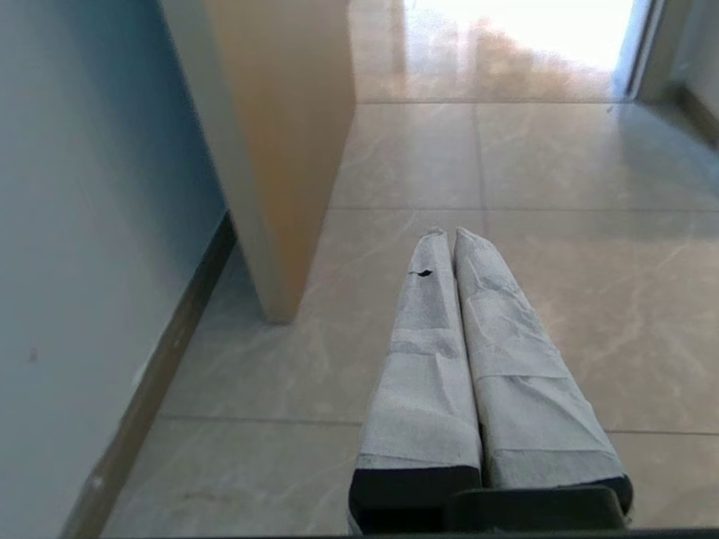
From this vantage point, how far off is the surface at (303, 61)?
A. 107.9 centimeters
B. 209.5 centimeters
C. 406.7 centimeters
A
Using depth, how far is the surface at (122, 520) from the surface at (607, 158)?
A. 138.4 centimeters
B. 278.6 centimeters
A
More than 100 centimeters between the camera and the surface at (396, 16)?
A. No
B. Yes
B
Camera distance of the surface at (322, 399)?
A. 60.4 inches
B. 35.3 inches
B
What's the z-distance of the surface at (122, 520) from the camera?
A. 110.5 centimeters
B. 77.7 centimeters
B
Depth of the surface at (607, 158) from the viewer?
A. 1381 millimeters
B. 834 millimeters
A
